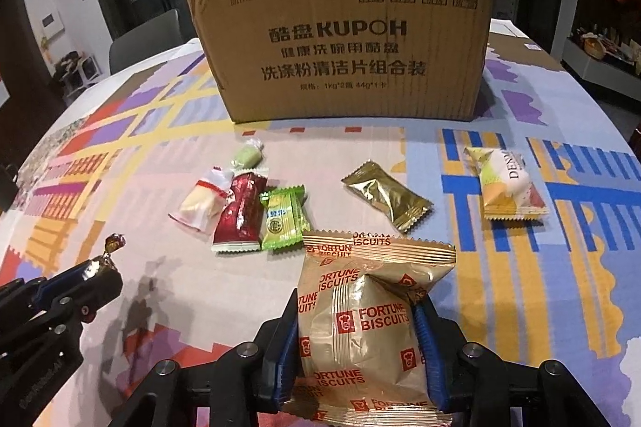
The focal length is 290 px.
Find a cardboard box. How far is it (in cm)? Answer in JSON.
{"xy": [376, 31], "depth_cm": 17.4}
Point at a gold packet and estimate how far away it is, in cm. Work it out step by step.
Location: (405, 207)
Opposite edges: (375, 207), (397, 181)
Size in the image = sqrt((397 - 375)**2 + (207 - 181)**2) = 34 px
Real size ~ 2.2 cm
Distance = focal length * real size / size in the image = 290 * 2.2 / 34 = 18.8 cm
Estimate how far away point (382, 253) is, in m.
0.102
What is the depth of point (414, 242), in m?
0.103
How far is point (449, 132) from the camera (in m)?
0.229
